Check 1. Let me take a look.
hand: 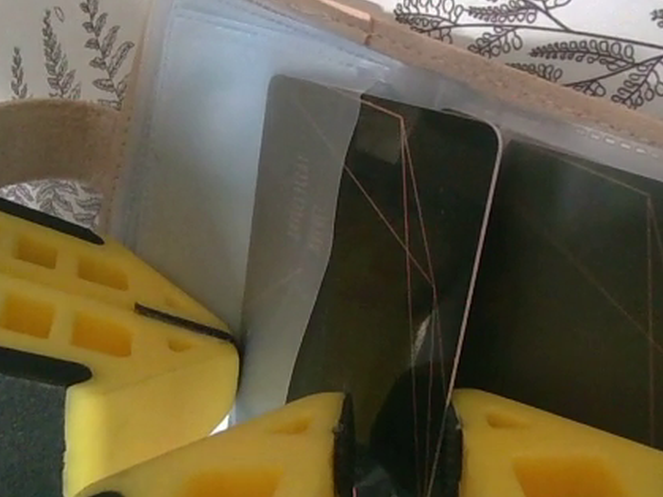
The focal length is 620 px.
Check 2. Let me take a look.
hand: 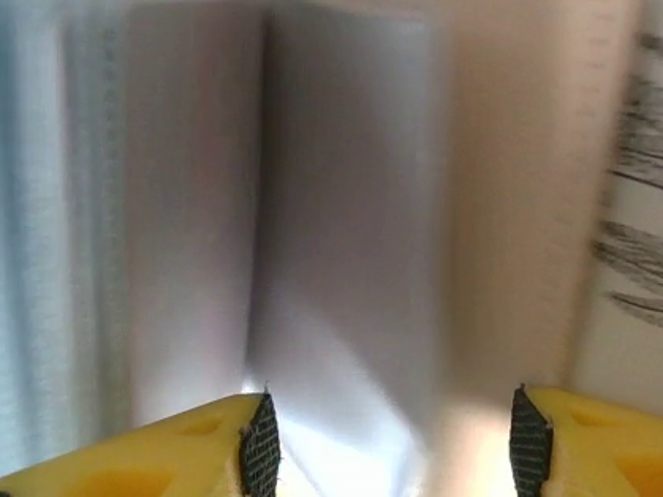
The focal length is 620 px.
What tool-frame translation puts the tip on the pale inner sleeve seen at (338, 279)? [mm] left by 10, up by 12 and forward by 19
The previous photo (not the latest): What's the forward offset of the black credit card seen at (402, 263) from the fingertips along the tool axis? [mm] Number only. 10
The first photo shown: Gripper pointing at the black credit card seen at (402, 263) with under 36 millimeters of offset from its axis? yes
